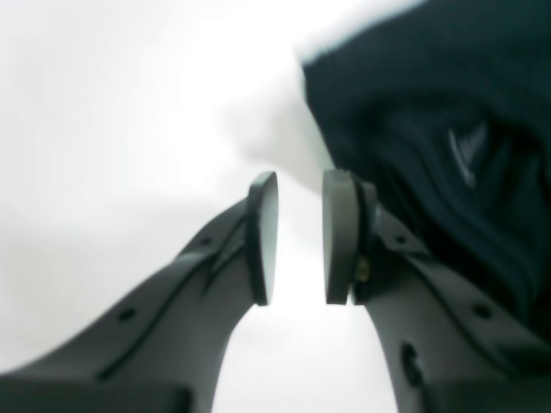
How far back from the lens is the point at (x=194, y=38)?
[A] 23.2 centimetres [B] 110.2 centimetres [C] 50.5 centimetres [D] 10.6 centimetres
[A]

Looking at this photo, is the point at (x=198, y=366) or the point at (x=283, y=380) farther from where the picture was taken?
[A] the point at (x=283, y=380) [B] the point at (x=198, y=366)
[A]

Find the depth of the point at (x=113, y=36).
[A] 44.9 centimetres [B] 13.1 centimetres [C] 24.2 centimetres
[C]

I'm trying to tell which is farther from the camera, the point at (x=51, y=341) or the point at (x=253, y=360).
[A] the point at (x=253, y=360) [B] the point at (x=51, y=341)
[B]

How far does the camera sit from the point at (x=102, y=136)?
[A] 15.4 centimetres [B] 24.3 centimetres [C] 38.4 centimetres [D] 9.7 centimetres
[B]

